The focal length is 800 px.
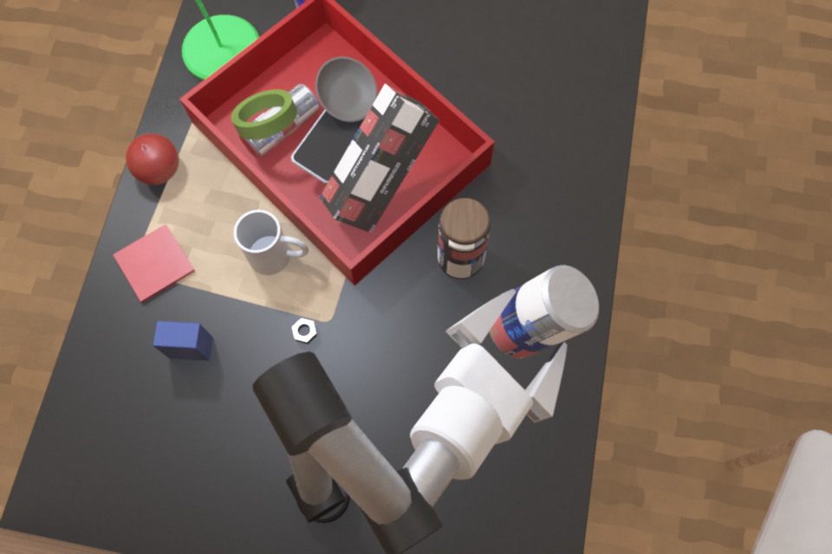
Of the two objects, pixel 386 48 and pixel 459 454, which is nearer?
pixel 459 454

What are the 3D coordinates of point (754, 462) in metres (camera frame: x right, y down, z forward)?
(0.777, 0.427, 1.844)

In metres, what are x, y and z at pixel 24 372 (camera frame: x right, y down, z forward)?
(-1.032, 0.253, 2.117)

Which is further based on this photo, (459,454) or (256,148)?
(256,148)

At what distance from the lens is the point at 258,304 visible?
122.9 centimetres

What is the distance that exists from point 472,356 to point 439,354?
0.413 metres

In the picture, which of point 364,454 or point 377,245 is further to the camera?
point 377,245

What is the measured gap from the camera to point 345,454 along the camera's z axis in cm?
63.4

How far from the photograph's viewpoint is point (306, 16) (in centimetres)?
134.2

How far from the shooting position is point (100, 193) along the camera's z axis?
2289 millimetres

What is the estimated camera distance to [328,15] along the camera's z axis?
1.362 m

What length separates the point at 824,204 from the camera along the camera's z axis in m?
2.249

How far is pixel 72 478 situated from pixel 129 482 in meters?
0.083

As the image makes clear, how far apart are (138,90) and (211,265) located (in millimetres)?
1370

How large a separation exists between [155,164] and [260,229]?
0.628ft

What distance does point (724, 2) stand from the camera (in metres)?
2.482

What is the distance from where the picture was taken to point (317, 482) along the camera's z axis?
0.854 metres
